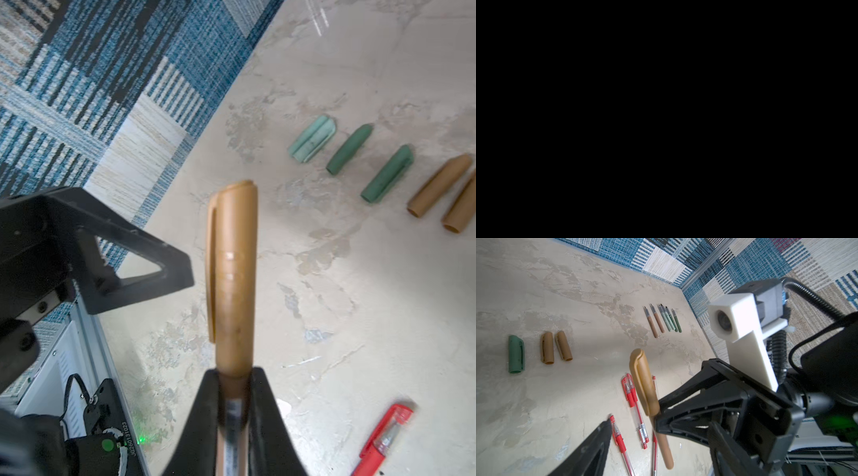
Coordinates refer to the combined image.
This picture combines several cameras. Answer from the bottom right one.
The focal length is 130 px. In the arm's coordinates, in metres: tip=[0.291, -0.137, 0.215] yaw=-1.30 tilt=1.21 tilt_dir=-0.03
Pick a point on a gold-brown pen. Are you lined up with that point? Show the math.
Gold-brown pen: pixel (665, 452)
Where the gripper would land, going straight down: (581, 447)
Gap right in the picture ≈ 0.045 m
Gap up in the picture ≈ -0.010 m
Picture right, in the arm's axes = (cos(yaw), sin(yaw)) = (cos(-1.30), sin(-1.30)) = (0.267, -0.964)
Picture up, in the arm's axes = (-sin(yaw), cos(yaw)) = (0.964, 0.267)
Move = gap right * picture right + gap up * picture up = 0.045 * (0.267, -0.964) + (-0.010) * (0.964, 0.267) = (0.002, -0.046) m
Target = tip + move = (0.291, -0.137) + (0.002, -0.046) = (0.293, -0.183) m
Length of the move = sqrt(0.002^2 + (-0.046)^2) = 0.046 m
Lined up (within 0.02 m)? 0.046 >= 0.02, so no
